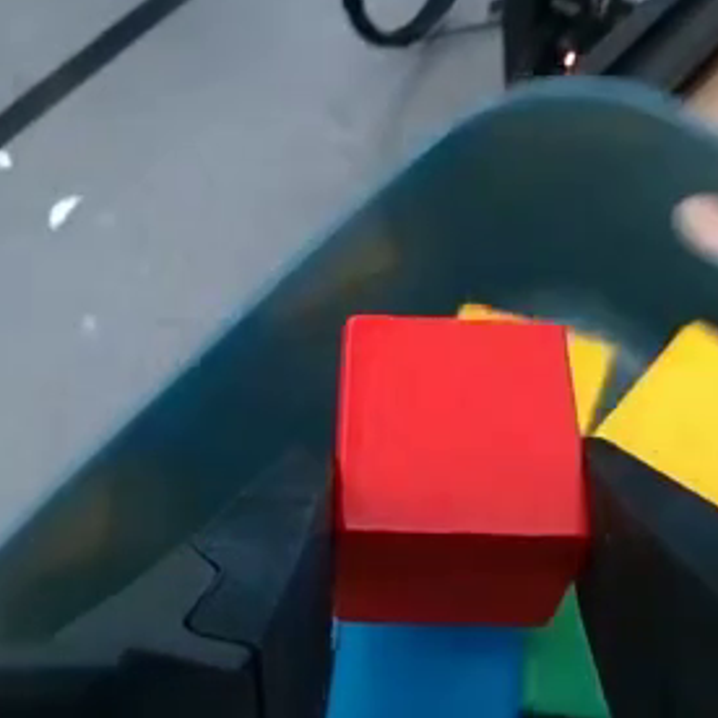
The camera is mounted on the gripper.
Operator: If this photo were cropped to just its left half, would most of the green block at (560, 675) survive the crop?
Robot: no
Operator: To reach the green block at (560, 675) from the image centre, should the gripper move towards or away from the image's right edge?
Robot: towards
